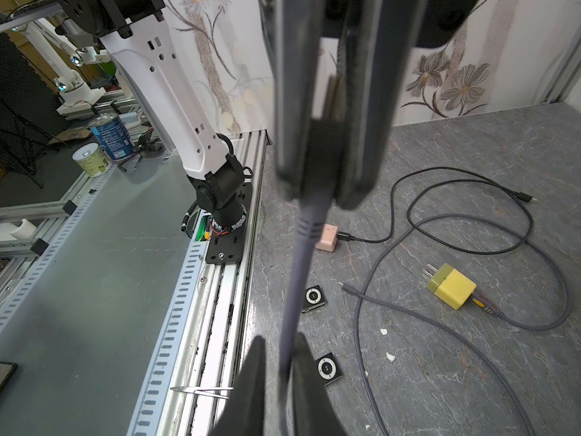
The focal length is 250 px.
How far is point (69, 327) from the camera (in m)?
0.45
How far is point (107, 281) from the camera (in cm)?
49.6
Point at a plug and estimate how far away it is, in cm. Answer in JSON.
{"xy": [451, 286], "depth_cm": 33.6}
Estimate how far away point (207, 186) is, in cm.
40.0
